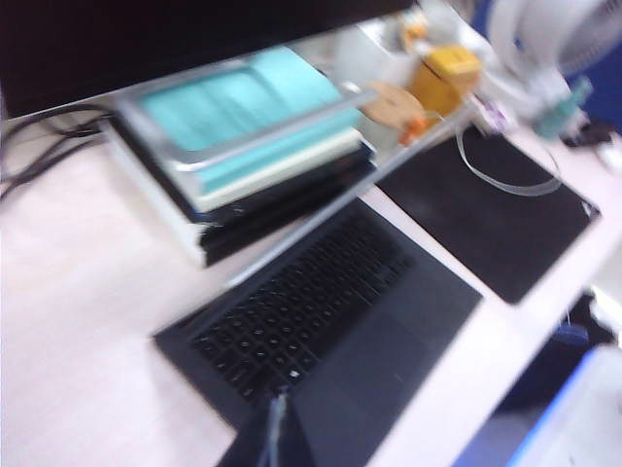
What depth would a depth sensor at the camera report for point column 521, row 249?
A. 269.1 centimeters
B. 166.6 centimeters
C. 103.1 centimeters
D. 63.8 centimeters
D
What depth would a depth sensor at the camera report for point column 426, row 54?
A. 67.2 centimeters
B. 46.9 centimeters
C. 96.4 centimeters
A
What depth would a depth sensor at the camera report for point column 356, row 430?
A. 10.8 centimeters
B. 21.2 centimeters
C. 41.5 centimeters
C
What depth would a depth sensor at the camera report for point column 606, row 80?
A. 190.4 centimeters
B. 87.3 centimeters
B
What depth would a depth sensor at the camera report for point column 178, row 411?
A. 19.1 centimeters
B. 9.1 centimeters
C. 40.1 centimeters
C
